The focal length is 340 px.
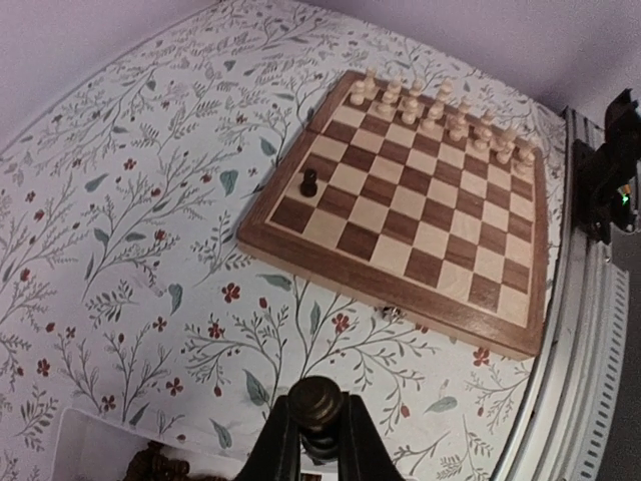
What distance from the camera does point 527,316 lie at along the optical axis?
26.4 centimetres

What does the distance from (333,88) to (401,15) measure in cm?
31.5

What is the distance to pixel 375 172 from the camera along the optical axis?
0.328m

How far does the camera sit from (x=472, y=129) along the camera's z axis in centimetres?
38.1

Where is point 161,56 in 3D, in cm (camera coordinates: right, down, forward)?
(-25.1, -28.8, 46.0)

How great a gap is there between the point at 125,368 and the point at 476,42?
27.90 inches

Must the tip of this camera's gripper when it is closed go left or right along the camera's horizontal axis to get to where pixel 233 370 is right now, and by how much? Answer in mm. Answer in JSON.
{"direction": "left", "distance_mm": 66}

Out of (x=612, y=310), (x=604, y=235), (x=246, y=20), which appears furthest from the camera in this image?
(x=246, y=20)

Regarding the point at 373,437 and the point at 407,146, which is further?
the point at 407,146

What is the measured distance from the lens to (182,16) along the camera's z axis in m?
0.540

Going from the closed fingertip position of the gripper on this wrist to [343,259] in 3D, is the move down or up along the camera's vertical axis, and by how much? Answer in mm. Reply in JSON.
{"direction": "up", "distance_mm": 33}

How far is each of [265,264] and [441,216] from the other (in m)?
0.168

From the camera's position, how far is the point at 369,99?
388 mm

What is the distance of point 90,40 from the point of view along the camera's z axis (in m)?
0.409

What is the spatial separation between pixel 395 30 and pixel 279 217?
20.13 inches

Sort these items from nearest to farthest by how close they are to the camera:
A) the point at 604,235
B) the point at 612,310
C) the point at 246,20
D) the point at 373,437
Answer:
the point at 373,437 → the point at 612,310 → the point at 604,235 → the point at 246,20

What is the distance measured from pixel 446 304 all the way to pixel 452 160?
0.545 ft

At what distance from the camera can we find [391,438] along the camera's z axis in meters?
0.231

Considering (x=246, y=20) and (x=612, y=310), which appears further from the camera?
(x=246, y=20)

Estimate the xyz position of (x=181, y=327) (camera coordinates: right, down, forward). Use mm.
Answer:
(-113, 76, 263)

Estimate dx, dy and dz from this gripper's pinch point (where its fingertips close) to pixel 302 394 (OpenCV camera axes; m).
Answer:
(-0.004, -0.013, -0.016)

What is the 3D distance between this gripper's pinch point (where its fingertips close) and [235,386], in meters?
0.176

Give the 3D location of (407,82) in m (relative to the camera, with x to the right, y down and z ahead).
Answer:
(0.132, -0.226, 0.459)

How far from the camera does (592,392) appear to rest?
0.247 metres

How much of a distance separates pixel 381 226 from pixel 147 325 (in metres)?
0.221

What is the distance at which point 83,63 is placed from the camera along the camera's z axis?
422 millimetres

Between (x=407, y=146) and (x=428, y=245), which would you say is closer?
(x=428, y=245)
